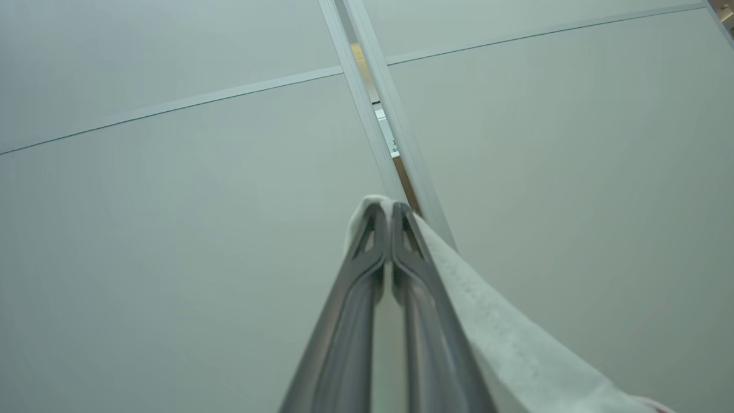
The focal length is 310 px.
**Is point (479, 89) set back farther from the camera than point (243, 204)?**
yep

**what depth is point (515, 184) at
Roughly is fine. Don't use digits.**
five hundred sixty-five millimetres

**How far is point (304, 5) to point (515, 184)? Roughly is fine. Don't use digits.**
five hundred forty-five millimetres

